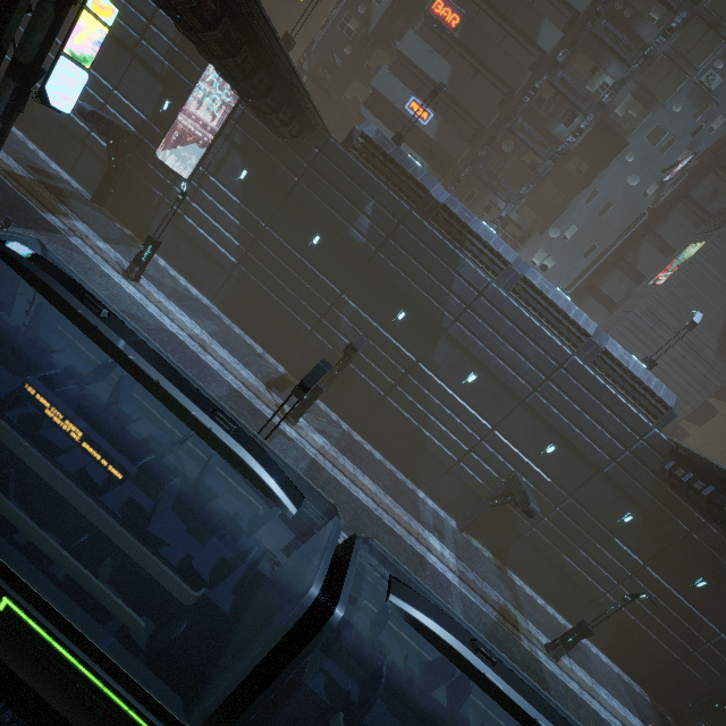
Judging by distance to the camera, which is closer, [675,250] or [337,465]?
[337,465]

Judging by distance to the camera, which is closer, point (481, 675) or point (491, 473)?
point (481, 675)

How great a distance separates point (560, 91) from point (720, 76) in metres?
11.8

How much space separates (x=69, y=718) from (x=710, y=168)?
46.8m

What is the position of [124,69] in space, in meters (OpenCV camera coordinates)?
(-13.96, -17.14, 21.22)

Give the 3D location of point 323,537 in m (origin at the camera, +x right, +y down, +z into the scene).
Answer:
(-0.70, 3.12, 6.50)

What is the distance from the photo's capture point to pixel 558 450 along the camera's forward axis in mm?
21141

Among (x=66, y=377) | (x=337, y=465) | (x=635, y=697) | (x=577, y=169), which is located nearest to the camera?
(x=66, y=377)

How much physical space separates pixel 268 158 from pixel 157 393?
766 inches

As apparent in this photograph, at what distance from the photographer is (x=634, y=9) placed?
88.5 ft

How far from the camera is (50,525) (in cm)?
650

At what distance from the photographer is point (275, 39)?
1307 cm

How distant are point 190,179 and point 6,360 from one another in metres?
18.5

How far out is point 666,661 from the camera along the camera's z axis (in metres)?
22.1

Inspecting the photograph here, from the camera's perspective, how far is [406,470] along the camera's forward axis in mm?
22797

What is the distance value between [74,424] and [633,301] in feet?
122

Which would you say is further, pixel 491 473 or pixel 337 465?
pixel 491 473

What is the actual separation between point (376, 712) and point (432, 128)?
3252 centimetres

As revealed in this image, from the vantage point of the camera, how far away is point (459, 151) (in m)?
27.7

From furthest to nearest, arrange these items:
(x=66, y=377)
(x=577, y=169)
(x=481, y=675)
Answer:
1. (x=577, y=169)
2. (x=66, y=377)
3. (x=481, y=675)

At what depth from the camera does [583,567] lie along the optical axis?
21.9 m

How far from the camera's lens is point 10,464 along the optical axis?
681 cm

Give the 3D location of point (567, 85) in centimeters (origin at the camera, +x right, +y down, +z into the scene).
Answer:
(1604, -2173, 2844)
